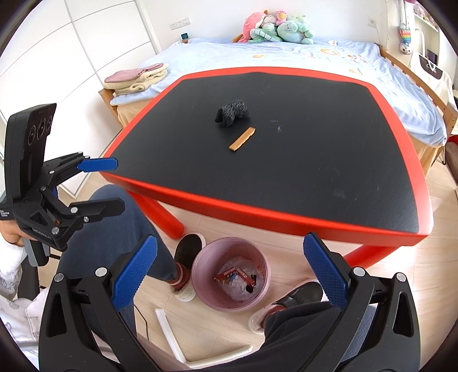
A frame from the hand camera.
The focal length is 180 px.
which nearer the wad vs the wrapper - The wad.
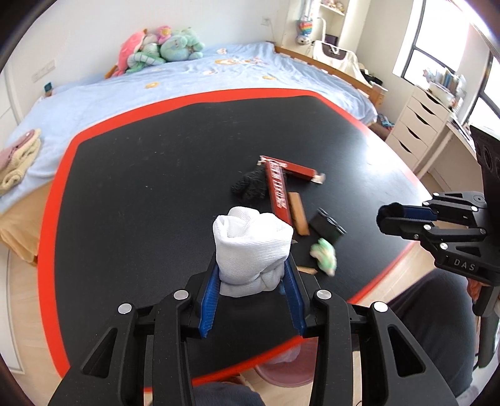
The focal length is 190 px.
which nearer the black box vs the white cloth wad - The white cloth wad.
